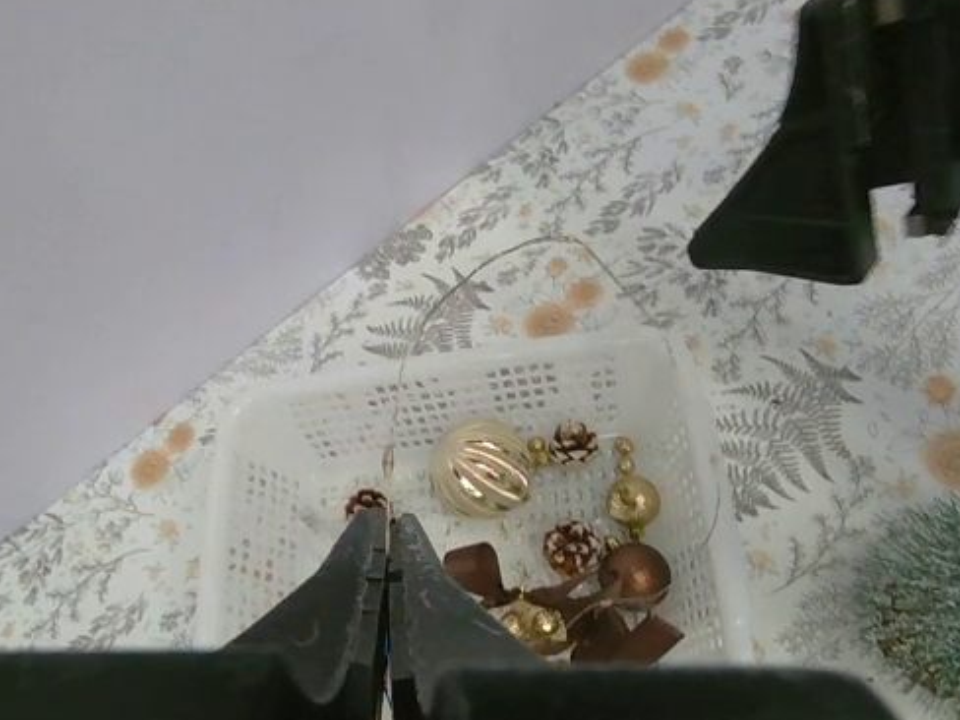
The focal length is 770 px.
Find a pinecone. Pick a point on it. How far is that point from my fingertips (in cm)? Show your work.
Where the fingertips would meet: pixel (386, 526), depth ≈ 14.9 cm
Pinecone: pixel (571, 545), depth ≈ 54.0 cm
Forward = object depth - fingertip depth = 54.0 - 14.9 = 39.1 cm
Right of the fingertips ≈ 12.5 cm
Down from the fingertips ≈ 6.5 cm
Straight-line distance = √(forward² + right² + down²) = √(39.1² + 12.5² + 6.5²) = 41.6 cm
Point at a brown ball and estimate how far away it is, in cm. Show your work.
Position in the image: (644, 575)
Edge pixels: (603, 559), (667, 591)
Apparent size = √((667 - 603)² + (591 - 559)²) = 72 px
Actual size ≈ 4.6 cm
Depth = focal length · actual size / apparent size = 770 · 4.6 / 72 = 49.2 cm
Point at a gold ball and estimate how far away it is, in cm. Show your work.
Position in the image: (632, 496)
Edge pixels: (606, 501), (660, 501)
Apparent size = 660 - 606 = 54 px
Actual size ≈ 3.6 cm
Depth = focal length · actual size / apparent size = 770 · 3.6 / 54 = 51.3 cm
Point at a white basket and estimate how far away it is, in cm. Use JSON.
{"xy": [303, 439], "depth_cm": 62.9}
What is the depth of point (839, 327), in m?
0.591
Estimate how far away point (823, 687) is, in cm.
3.3
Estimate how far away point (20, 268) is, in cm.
53.6
